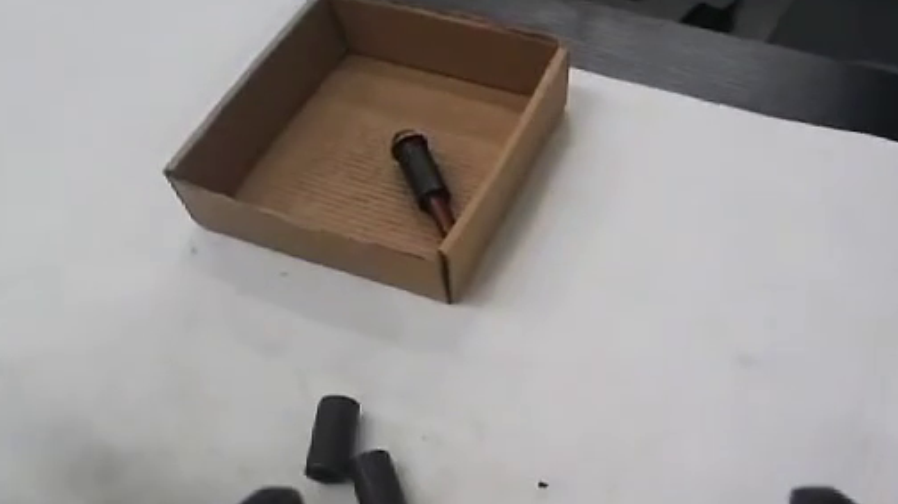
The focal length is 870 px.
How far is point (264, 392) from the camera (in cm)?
39.9
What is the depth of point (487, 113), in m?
0.49
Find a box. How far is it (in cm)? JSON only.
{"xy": [307, 225], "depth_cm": 40.9}
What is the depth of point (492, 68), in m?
0.50
